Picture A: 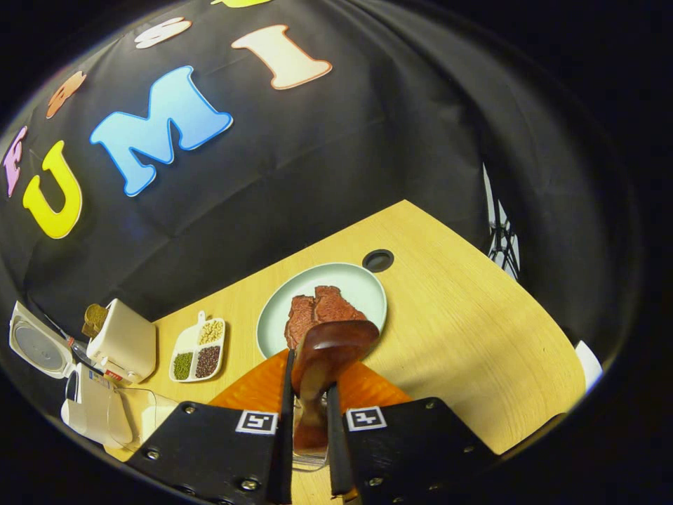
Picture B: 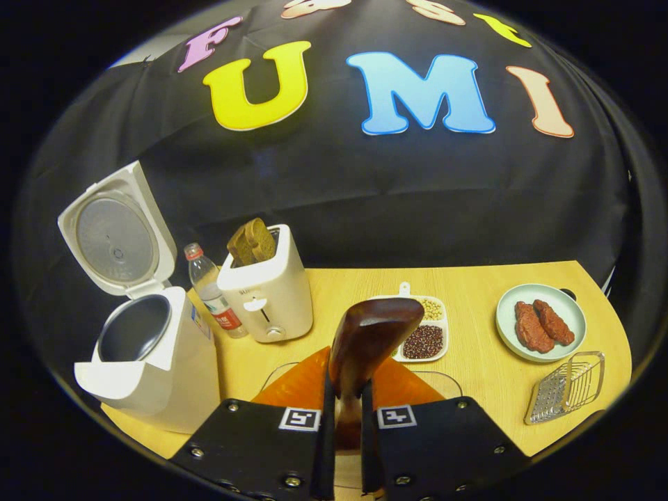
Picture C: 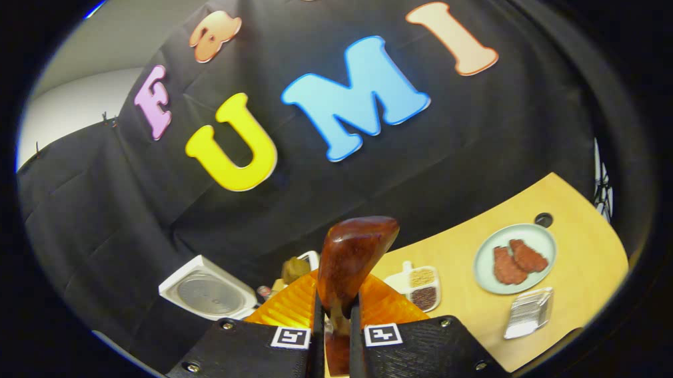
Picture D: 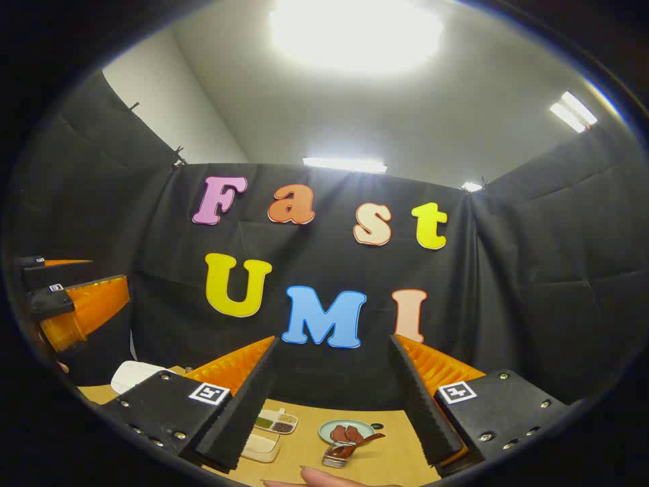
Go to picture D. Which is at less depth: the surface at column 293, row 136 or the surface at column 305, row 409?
The surface at column 305, row 409.
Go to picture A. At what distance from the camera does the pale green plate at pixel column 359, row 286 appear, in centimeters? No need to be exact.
I'd estimate 34 cm.
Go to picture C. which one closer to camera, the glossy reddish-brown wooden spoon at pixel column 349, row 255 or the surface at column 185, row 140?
The glossy reddish-brown wooden spoon at pixel column 349, row 255 is nearer.
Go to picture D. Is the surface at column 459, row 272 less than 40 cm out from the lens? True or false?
false
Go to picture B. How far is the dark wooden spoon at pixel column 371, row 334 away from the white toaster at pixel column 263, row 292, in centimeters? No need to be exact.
Best guess: 27 cm.
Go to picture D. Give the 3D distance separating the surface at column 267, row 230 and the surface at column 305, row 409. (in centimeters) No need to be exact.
approx 97 cm
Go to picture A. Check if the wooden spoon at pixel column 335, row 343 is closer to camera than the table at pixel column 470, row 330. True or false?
true
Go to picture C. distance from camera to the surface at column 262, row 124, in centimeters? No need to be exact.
Looks like 61 cm.
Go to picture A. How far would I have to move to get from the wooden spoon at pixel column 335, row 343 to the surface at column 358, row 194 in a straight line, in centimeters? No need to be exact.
Around 54 cm, point to point.
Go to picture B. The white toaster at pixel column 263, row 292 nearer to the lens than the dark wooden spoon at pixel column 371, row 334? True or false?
false
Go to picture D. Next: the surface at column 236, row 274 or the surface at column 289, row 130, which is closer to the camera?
That would be the surface at column 236, row 274.
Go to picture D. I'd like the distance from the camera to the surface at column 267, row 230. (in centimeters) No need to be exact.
102 cm, roughly.
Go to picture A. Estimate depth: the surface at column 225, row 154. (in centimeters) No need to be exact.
Roughly 45 cm from the viewpoint.
